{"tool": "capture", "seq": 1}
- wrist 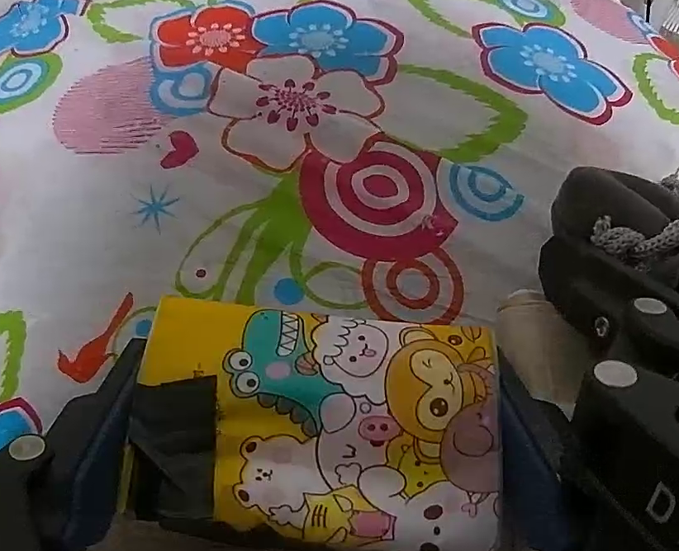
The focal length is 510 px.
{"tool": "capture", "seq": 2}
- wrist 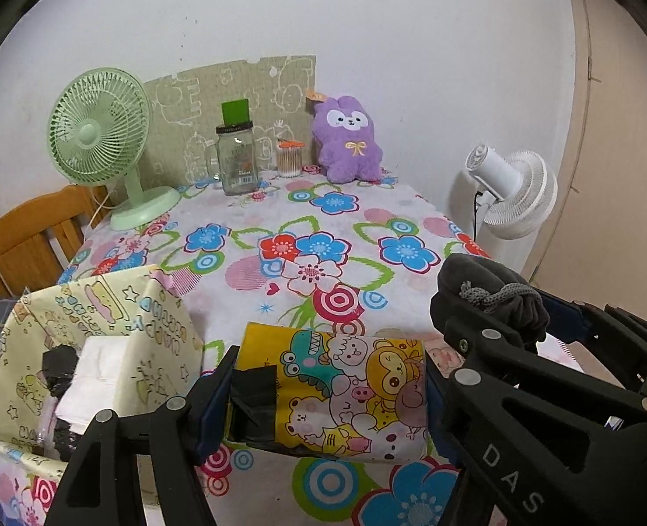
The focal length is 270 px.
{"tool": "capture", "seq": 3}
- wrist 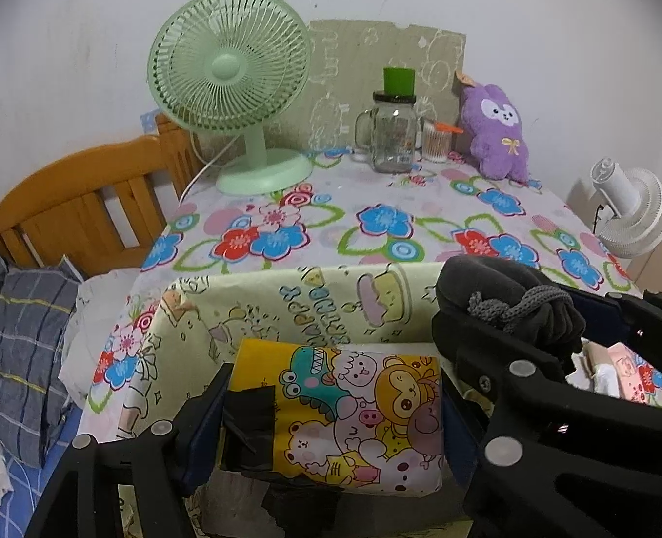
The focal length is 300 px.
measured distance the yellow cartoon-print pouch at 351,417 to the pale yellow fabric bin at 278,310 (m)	0.099
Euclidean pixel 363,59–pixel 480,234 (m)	0.404
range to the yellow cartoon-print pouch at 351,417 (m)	0.087
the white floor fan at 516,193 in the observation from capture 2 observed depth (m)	0.581
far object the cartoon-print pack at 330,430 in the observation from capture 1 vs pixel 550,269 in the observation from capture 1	pixel 550,269 in the observation from capture 1
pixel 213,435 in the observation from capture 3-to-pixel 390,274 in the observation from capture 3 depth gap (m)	0.092
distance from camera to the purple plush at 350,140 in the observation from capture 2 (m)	0.507
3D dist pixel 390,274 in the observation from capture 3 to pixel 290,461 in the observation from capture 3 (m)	0.115
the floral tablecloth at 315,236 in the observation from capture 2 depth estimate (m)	0.370
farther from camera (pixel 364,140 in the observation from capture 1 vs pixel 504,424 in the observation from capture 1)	pixel 364,140 in the observation from capture 1
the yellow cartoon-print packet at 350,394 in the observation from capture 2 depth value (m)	0.087
